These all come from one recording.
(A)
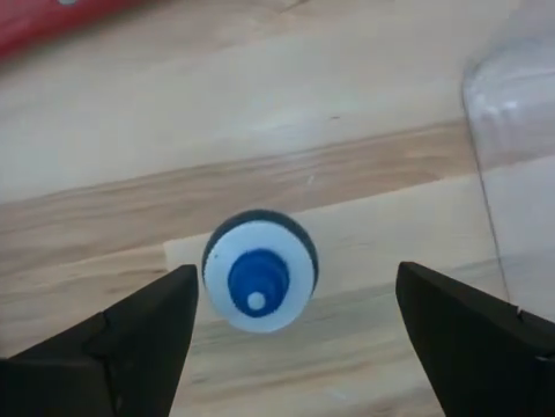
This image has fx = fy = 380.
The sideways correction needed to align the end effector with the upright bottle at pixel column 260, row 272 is 1.2 cm to the left.
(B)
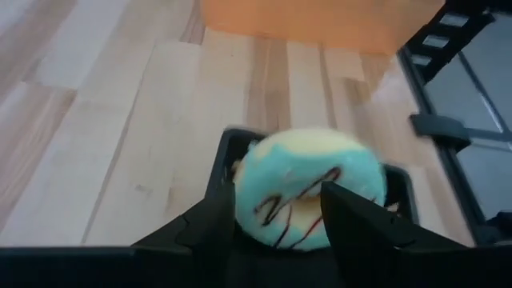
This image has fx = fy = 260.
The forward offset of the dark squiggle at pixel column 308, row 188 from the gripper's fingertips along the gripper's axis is 0.6 cm.
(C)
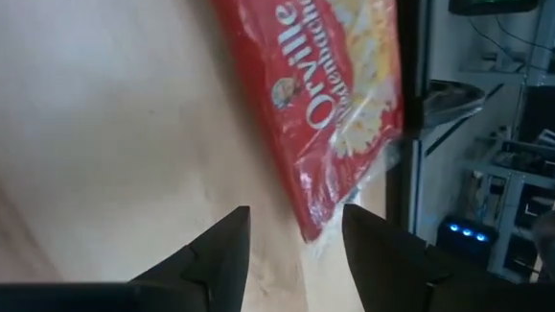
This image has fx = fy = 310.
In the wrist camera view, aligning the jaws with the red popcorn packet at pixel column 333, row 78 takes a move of 1.6 cm to the right and 4.4 cm up.
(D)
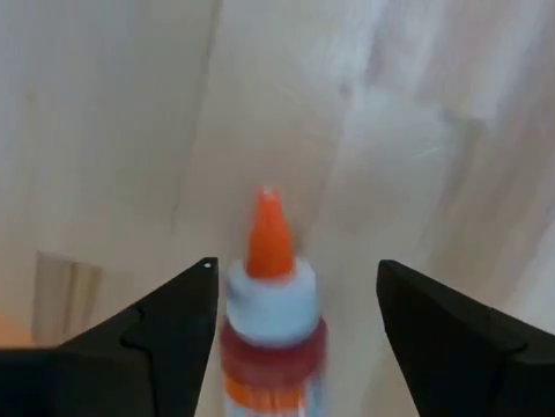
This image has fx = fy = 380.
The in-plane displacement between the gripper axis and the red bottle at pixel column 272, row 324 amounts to 0.8 cm to the left and 1.6 cm down.
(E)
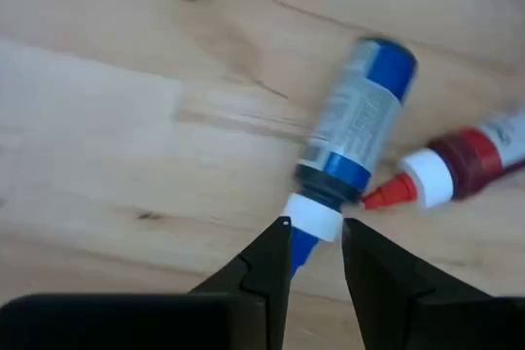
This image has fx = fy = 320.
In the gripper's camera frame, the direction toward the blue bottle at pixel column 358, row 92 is up.
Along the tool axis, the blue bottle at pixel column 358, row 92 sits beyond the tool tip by 5.3 cm.
